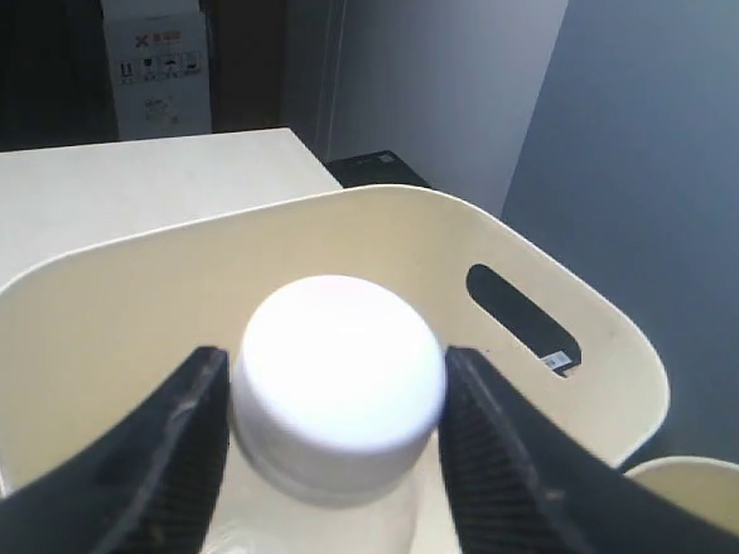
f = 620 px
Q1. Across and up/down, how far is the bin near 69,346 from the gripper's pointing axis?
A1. The in-plane displacement from the gripper axis to the bin near 69,346 amounts to 11.5 cm to the left and 7.1 cm down.

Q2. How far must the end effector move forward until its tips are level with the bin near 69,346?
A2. 13.4 cm or so.

